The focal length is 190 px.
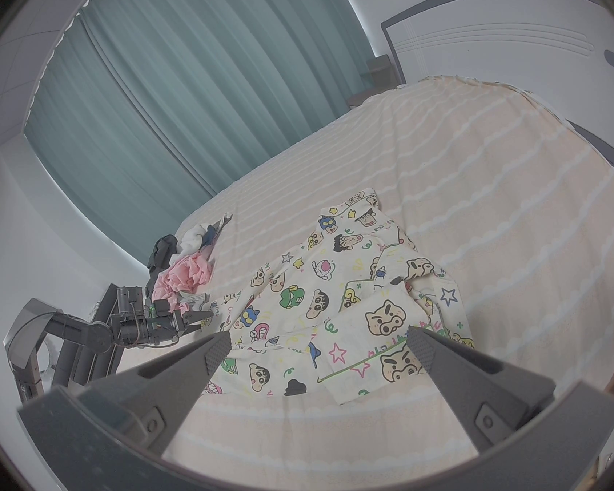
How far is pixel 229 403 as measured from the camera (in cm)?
27.2

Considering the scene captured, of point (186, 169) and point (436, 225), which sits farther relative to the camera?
point (186, 169)

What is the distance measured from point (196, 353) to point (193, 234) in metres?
0.72

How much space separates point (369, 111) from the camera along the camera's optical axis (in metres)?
0.69

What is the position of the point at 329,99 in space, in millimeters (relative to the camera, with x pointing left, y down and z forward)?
(-172, -1137, 1227)

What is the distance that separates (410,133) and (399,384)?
58.9 cm

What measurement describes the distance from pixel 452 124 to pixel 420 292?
41.6cm

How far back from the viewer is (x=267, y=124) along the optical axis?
1.27m

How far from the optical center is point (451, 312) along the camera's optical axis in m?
0.20

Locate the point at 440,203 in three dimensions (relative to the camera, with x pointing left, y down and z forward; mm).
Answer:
(-253, -79, 303)

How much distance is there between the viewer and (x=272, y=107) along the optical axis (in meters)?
1.19

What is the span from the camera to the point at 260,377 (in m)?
0.27

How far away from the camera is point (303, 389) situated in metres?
0.23

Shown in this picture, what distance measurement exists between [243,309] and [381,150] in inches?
22.72

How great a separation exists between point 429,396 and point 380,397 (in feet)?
0.20

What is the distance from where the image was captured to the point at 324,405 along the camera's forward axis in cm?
21.0

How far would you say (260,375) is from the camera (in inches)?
10.72

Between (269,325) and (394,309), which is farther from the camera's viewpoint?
(269,325)

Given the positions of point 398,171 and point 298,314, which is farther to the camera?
point 398,171

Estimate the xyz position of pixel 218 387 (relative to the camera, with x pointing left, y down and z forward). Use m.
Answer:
(0.175, 0.277, 0.296)

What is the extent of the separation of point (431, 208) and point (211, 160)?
64.24 inches

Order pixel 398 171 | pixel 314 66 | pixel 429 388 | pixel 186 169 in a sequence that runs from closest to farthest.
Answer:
pixel 429 388, pixel 398 171, pixel 314 66, pixel 186 169

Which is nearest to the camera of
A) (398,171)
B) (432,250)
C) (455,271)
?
(455,271)
